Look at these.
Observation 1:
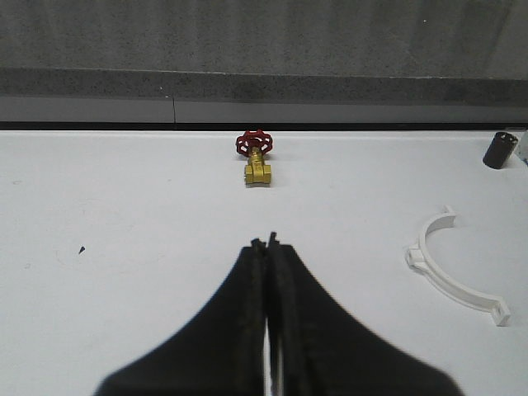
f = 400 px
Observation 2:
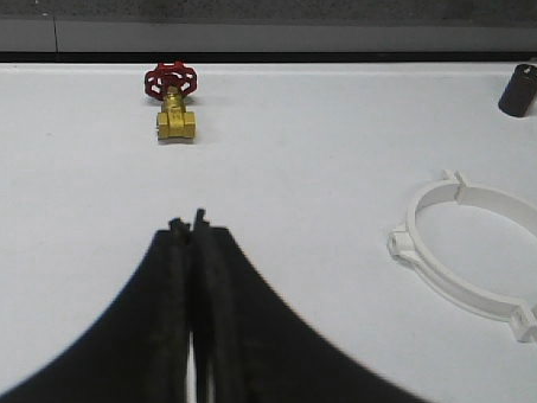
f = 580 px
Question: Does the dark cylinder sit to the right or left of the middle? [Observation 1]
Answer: right

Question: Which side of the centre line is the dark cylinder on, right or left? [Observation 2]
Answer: right

